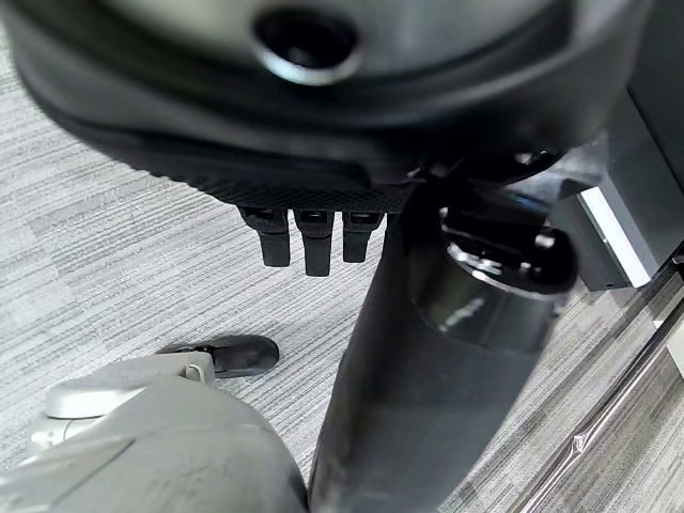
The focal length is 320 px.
Along the viewing direction, how far away is the point at (170, 392)? (Unit: inches) Digits only.
7.9
How far away does the point at (143, 112) sit from the point where this was shot? (Unit: inches) Digits only.
2.1
Which one is deeper in the image, the point at (47, 126) or the point at (416, 446)?
point at (47, 126)
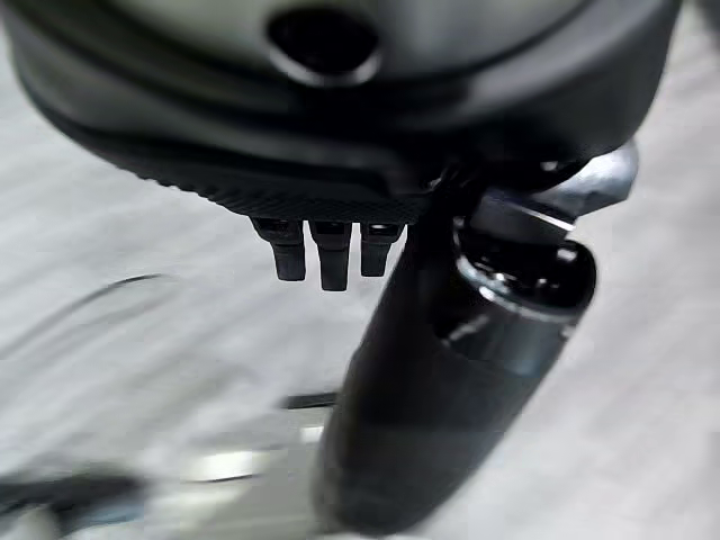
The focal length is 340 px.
Along the viewing direction, how far away is the point at (342, 171)? (Unit: inches) Digits only.
2.6
How far away does the point at (343, 196) sit from the point where this was shot? (Unit: inches) Digits only.
3.0
Which one is deeper in the image, the point at (399, 420) or the point at (435, 48)?
point at (399, 420)
